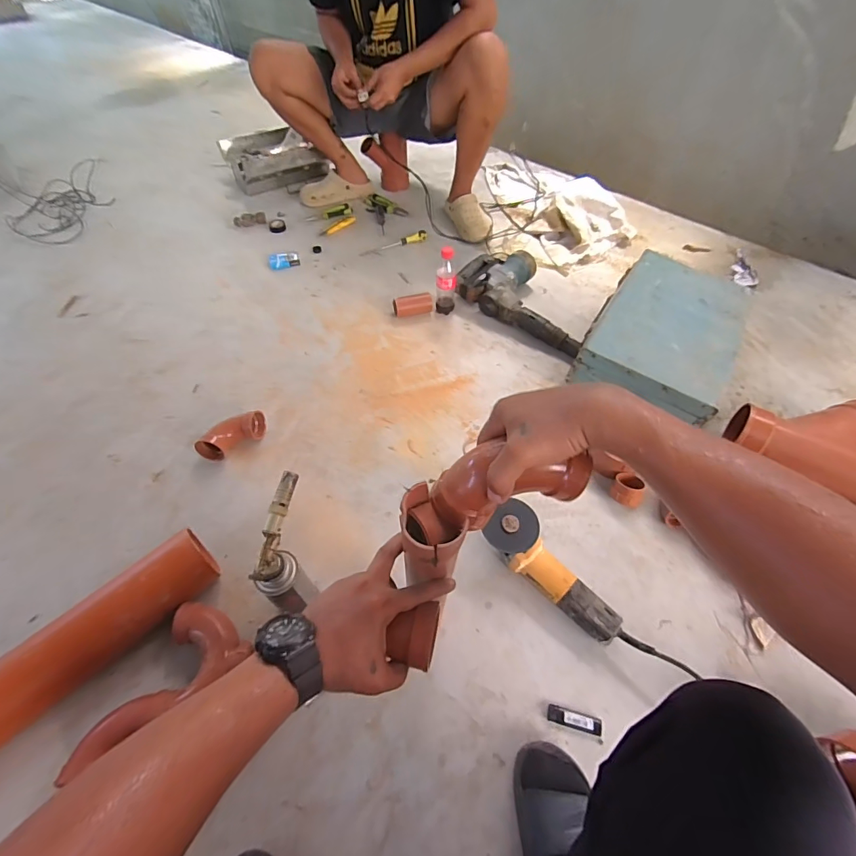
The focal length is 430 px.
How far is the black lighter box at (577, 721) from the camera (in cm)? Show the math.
Edges: (546, 711), (602, 730)
True span ≈ 9.0 cm
Span in the image = √((602 − 546)² + (730 − 711)²) = 59 px
Depth = focal length × true span ÷ span in the image = 430 × 9.0 ÷ 59 = 65.6 cm
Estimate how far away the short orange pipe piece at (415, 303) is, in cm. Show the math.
Edges: (393, 310), (433, 302)
True span ≈ 11.8 cm
Span in the image = √((433 − 393)² + (310 − 302)²) = 41 px
Depth = focal length × true span ÷ span in the image = 430 × 11.8 ÷ 41 = 123.8 cm
